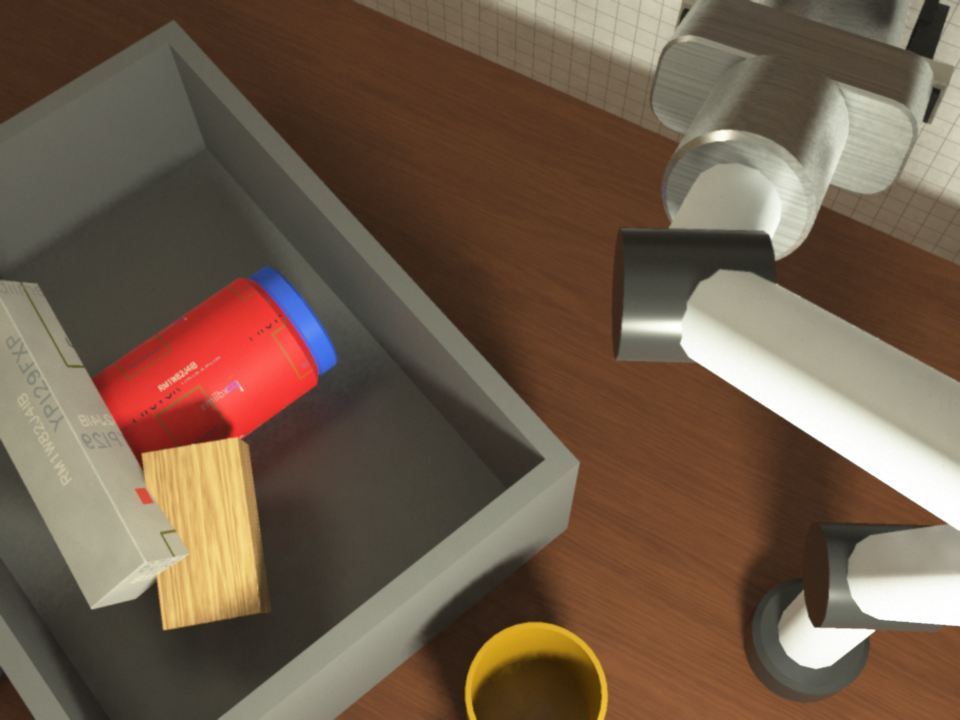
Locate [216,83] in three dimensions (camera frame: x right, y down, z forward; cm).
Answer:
(-16.8, -17.6, 77.9)

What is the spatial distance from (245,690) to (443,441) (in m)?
0.197

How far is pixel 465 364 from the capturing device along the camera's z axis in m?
0.694

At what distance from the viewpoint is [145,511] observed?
0.673 meters

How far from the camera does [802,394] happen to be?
414mm

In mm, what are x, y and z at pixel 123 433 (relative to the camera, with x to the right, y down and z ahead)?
(-209, 43, 717)

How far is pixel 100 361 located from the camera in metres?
0.826

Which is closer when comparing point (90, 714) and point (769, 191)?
point (769, 191)

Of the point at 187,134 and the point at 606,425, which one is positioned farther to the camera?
the point at 187,134

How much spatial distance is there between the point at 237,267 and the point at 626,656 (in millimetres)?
373

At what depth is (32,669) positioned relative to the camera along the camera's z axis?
2.045 feet

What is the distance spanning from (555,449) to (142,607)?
11.12 inches

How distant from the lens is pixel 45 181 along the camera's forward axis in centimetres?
81.2

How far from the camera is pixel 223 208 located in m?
0.877

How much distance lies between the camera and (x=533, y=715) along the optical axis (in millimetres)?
725

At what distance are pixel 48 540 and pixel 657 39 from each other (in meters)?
0.588

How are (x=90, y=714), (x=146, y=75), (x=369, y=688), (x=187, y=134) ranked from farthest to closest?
(x=187, y=134) → (x=146, y=75) → (x=369, y=688) → (x=90, y=714)

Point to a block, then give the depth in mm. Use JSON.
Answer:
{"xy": [209, 533], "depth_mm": 682}
